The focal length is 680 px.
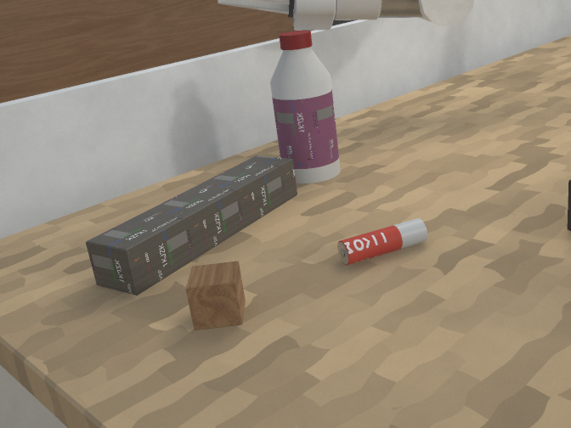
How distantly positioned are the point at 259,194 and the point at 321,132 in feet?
0.334

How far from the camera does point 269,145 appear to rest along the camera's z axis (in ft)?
2.615

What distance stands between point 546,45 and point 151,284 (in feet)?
3.141

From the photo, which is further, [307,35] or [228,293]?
[307,35]

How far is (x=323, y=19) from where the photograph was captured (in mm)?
740

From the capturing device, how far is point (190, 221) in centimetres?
51.5

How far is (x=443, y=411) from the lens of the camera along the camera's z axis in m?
0.322

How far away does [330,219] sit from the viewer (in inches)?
22.19

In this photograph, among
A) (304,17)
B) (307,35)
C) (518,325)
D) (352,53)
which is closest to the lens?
(518,325)

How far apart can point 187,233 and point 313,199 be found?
0.142 metres

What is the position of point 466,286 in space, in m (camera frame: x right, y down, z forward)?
(0.116, 0.047, 0.430)

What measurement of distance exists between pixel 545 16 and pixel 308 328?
105.5 centimetres

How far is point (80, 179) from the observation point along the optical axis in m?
0.697

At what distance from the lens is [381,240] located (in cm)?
47.8

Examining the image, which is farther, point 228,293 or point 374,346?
point 228,293

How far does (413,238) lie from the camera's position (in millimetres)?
487

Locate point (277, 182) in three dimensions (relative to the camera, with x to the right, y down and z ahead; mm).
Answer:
(-7, -28, 599)
